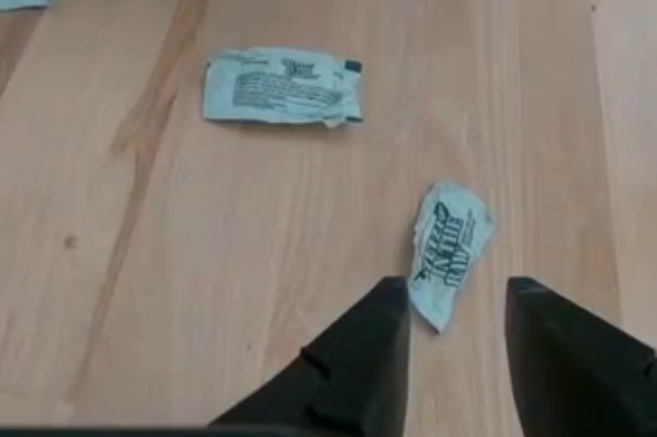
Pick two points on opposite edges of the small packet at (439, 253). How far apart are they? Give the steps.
Physical size ≈ 2.5 cm
Edge pixels: (412, 241), (471, 268)
Apparent size = sqrt((471 - 412)^2 + (268 - 241)^2) = 65 px
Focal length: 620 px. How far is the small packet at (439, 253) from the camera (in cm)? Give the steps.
Distance from the camera = focal length * physical size / apparent size = 620 * 2.5 / 65 = 23.8 cm
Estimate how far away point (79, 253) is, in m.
0.17
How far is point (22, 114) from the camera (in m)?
0.18
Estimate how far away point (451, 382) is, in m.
0.21
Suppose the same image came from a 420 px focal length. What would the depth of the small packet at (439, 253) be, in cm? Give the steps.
Distance from the camera = focal length * physical size / apparent size = 420 * 2.5 / 65 = 16.2 cm
